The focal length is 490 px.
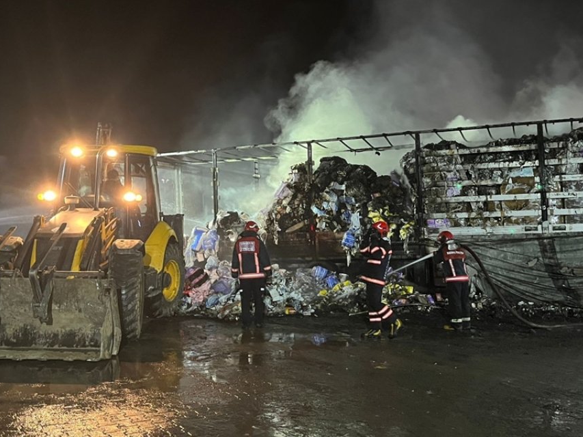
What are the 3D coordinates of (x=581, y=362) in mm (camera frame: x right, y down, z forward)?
(3157, 1563, 5352)

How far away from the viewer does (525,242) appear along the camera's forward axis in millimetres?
8970

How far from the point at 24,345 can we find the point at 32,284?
66cm

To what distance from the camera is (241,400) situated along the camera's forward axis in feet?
13.6

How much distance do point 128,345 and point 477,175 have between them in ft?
23.2

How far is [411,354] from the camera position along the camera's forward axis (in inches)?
224

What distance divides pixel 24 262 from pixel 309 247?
19.7ft

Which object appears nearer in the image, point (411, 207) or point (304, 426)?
point (304, 426)

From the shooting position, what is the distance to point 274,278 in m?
9.81

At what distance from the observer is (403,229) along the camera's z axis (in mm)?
10164

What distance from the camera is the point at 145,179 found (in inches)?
305

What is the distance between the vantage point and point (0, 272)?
5.26 metres

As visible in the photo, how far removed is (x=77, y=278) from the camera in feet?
17.5

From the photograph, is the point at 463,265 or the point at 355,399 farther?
the point at 463,265

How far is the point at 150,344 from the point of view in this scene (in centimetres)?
617

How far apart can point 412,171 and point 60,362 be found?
7.84 meters

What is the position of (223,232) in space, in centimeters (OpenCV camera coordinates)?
(-164, 34, 1194)

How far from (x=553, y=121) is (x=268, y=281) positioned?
5972mm

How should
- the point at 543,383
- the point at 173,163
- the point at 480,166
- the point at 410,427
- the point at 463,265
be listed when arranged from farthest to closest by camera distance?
the point at 173,163 → the point at 480,166 → the point at 463,265 → the point at 543,383 → the point at 410,427

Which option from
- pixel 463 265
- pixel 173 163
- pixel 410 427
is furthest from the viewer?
pixel 173 163

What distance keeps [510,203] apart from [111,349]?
7.60m

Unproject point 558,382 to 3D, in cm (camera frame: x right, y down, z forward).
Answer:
(253, 155, 466)

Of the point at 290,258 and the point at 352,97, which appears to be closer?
the point at 290,258
